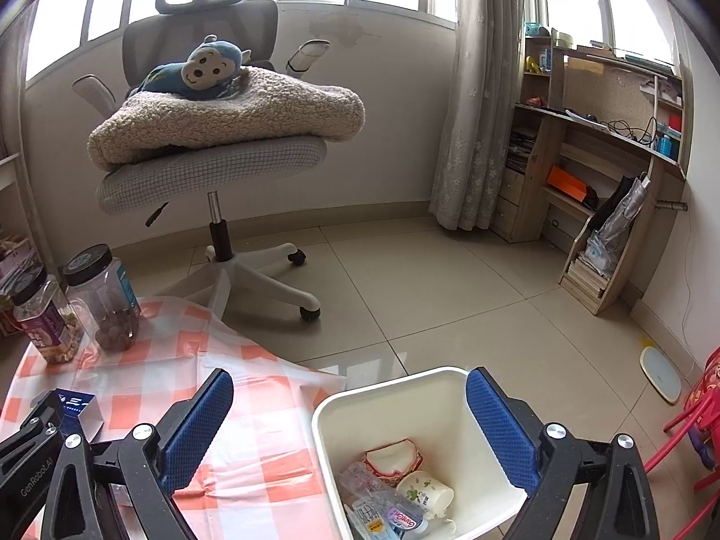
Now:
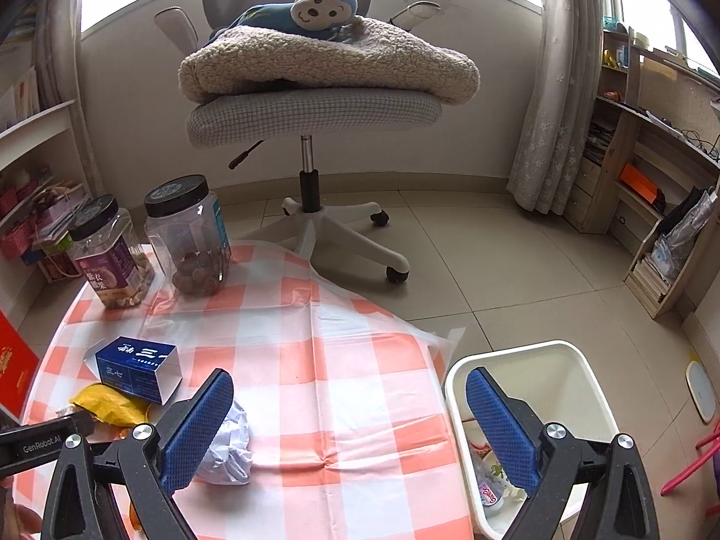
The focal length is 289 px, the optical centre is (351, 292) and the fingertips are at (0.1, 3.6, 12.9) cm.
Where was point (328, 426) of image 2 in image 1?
[207, 460]
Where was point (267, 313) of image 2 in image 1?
[165, 364]
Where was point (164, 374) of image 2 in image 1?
[88, 418]
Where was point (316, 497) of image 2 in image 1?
[201, 519]
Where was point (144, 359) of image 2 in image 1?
[72, 406]
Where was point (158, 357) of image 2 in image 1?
[81, 405]
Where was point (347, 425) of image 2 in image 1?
[222, 459]
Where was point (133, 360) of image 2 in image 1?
[64, 407]
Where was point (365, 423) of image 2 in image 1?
[238, 458]
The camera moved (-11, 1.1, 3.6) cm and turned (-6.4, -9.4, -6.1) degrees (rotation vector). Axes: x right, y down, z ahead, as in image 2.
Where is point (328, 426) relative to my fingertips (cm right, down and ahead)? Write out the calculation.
Match in image 1: (207, 460)
Lens distortion: too large to triangulate
Depth by eye ≈ 25.8 cm
Right of the camera ≈ -2.2 cm
Down from the camera ≈ 13.0 cm
From the fingertips = (right, down, depth) - fingertips = (-2.2, 13.0, 25.8) - (0.1, 3.6, 12.9) = (-2.3, 9.4, 12.9) cm
Between the fingers? no
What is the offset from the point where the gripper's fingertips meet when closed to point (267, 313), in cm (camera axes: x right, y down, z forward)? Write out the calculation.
Match in image 1: (165, 364)
Lens distortion: too large to triangulate
Depth by eye ≈ 36.4 cm
Right of the camera ≈ -10.9 cm
Down from the camera ≈ 2.8 cm
From the fingertips = (right, down, depth) - fingertips = (-10.9, 2.8, 36.4) - (0.1, 3.6, 12.9) = (-11.0, -0.8, 23.5) cm
Between the fingers? no
